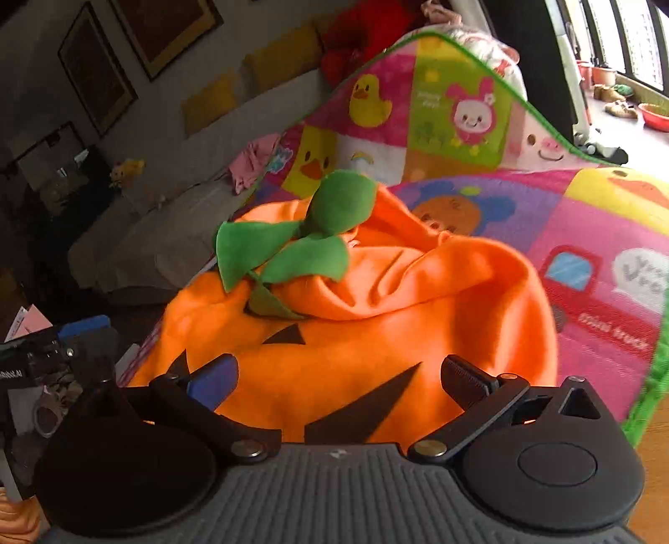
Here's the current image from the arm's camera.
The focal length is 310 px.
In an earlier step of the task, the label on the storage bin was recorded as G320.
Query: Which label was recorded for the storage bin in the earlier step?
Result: The label recorded for the storage bin was G320.
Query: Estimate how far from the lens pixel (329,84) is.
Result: 104.6 cm
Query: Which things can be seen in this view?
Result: The view includes an orange fabric item with green leaves, a colorful play mat with cartoon pictures, a sofa with yellow cushions, framed pictures on the wall, footwear, and a window.
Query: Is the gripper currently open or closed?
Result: The gripper is open.
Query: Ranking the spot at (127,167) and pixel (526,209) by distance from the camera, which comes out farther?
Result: the spot at (127,167)
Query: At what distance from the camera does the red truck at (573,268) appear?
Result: 19.4 cm
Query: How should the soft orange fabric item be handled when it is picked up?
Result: It should be grasped by a fold of the fabric and lifted gently so that it does not snag or stretch.
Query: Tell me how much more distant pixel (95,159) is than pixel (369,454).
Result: 180.8 cm
